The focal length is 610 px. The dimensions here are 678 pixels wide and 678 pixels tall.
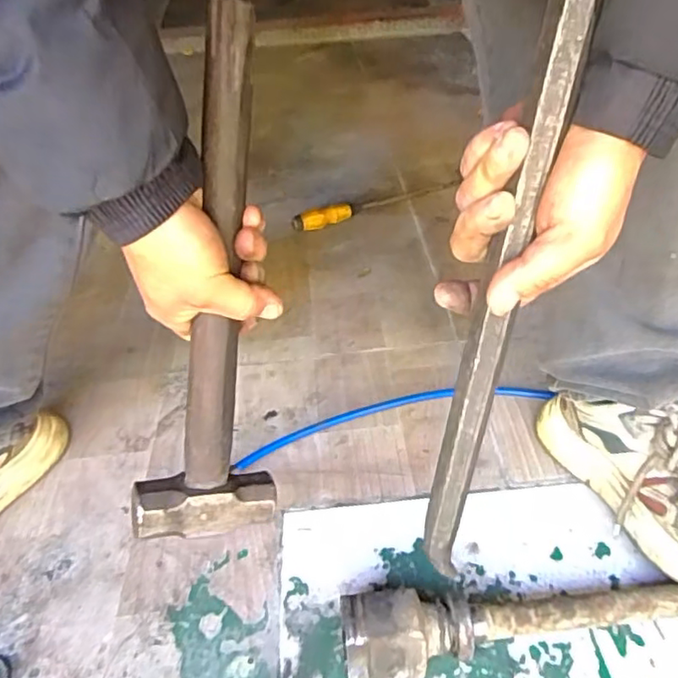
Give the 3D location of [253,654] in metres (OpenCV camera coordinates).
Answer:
(-0.076, 0.283, 0.538)

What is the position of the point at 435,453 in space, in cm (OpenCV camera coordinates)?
(11.3, 13.4, 70.2)

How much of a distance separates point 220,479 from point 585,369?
13.62 inches

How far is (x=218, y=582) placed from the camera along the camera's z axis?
599 millimetres

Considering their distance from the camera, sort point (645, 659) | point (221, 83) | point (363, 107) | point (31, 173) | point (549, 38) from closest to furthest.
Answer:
point (549, 38) → point (31, 173) → point (221, 83) → point (645, 659) → point (363, 107)

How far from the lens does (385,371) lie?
84.2cm

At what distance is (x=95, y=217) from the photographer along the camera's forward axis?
36.3 centimetres

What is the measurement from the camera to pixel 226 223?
16.07 inches

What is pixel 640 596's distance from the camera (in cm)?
51.3

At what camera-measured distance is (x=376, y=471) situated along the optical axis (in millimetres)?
695

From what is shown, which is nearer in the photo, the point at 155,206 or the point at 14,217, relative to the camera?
the point at 155,206

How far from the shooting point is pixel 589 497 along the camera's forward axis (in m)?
0.633

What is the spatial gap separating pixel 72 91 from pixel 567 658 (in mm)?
553

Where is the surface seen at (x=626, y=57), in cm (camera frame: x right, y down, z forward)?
(13.6, -13.3, 28.8)

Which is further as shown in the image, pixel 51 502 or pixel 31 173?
pixel 51 502

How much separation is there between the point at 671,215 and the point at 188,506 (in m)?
0.436

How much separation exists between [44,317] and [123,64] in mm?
336

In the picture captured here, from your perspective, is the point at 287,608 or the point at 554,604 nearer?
the point at 554,604

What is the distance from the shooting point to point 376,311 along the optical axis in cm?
99.5

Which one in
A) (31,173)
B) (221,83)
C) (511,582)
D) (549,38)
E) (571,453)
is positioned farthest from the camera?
(571,453)

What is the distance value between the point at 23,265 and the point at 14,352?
8.8cm

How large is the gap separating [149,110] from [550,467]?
55.3 centimetres

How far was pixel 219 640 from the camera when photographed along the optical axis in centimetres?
55.0
